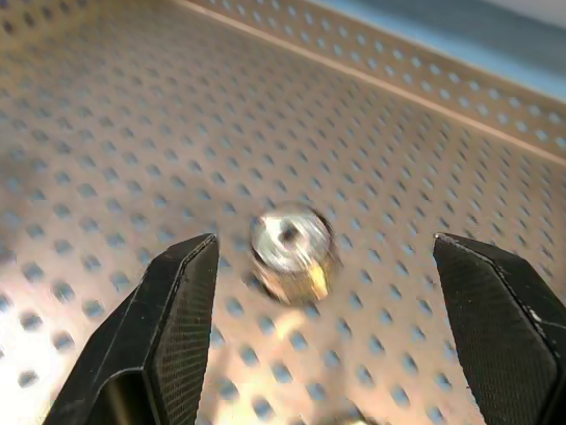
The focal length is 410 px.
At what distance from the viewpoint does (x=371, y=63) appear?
0.32 metres

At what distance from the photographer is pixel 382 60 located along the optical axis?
0.32 metres

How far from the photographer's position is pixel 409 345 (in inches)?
6.96

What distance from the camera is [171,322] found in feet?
0.22

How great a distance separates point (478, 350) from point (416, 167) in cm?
19.3

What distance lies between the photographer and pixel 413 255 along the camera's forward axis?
211 mm

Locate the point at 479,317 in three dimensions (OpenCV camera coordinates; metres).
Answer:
(0.039, 0.021, 0.081)

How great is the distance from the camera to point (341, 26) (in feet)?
1.03

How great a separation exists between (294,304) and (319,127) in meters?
0.13

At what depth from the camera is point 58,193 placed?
0.632ft

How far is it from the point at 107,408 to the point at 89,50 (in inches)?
11.01

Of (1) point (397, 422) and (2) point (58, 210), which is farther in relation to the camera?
(2) point (58, 210)

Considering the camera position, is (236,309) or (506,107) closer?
(236,309)

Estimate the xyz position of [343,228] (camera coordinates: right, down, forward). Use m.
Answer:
(0.032, 0.009, 0.213)

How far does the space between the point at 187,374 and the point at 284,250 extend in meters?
0.10

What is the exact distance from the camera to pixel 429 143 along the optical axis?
27.9 centimetres

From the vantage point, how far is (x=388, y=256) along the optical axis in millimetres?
207

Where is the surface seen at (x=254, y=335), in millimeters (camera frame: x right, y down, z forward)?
(-11, 50, 166)

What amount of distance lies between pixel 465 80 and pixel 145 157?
239mm

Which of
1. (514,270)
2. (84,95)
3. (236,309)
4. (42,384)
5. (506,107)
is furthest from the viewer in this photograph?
(506,107)

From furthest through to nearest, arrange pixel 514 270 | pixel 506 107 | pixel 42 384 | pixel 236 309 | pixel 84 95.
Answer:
pixel 506 107 → pixel 84 95 → pixel 236 309 → pixel 42 384 → pixel 514 270

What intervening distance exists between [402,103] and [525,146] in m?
0.10

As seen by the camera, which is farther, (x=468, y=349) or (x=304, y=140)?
(x=304, y=140)
